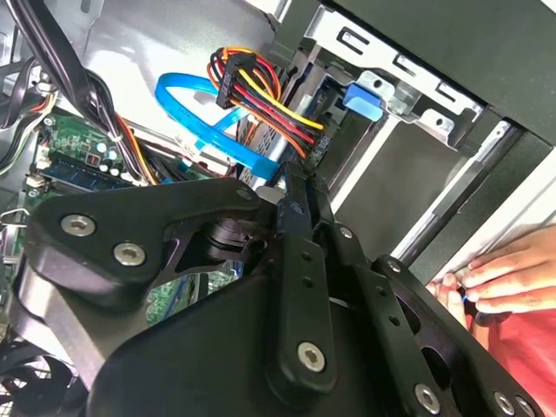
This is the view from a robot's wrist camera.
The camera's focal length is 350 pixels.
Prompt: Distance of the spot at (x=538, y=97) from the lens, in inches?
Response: I'd say 5.5 inches.

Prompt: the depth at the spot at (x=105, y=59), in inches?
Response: Approximately 10.8 inches.

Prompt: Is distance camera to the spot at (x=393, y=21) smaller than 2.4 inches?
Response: No

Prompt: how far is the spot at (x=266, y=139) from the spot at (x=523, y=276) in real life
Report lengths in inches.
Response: Just about 13.6 inches.

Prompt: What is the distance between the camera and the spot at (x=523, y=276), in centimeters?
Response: Its depth is about 37.3 centimeters.

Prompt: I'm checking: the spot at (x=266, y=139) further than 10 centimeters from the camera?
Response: Yes

